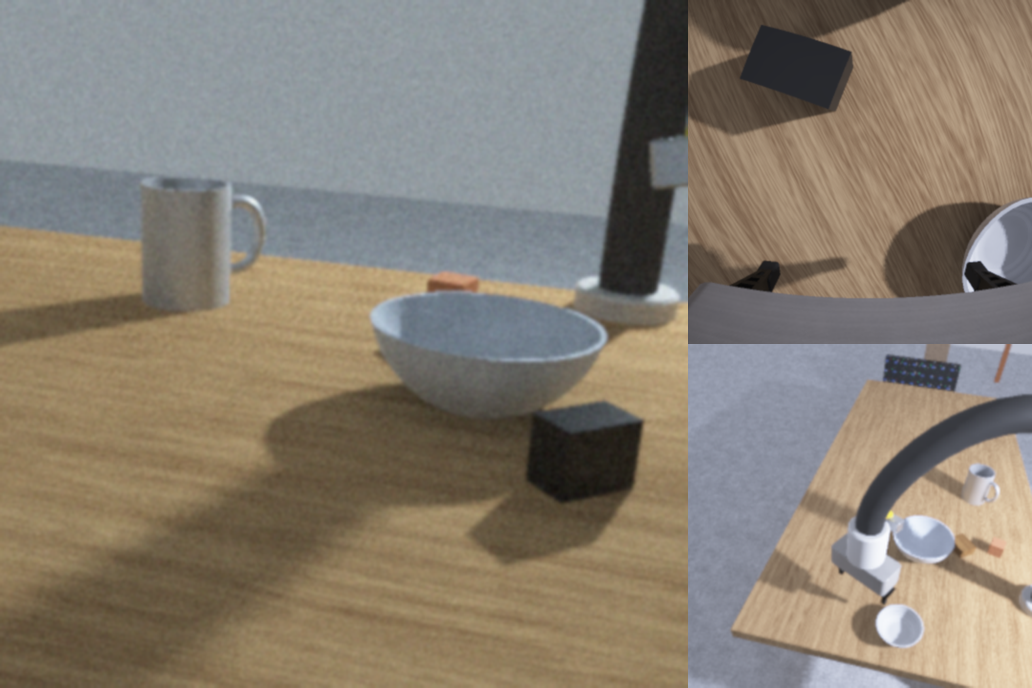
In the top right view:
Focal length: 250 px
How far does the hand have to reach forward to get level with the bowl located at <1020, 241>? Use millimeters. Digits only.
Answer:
43
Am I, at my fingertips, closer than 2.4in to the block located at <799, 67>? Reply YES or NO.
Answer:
NO
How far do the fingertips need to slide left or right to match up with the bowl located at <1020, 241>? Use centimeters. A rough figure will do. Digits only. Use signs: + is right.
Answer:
+12
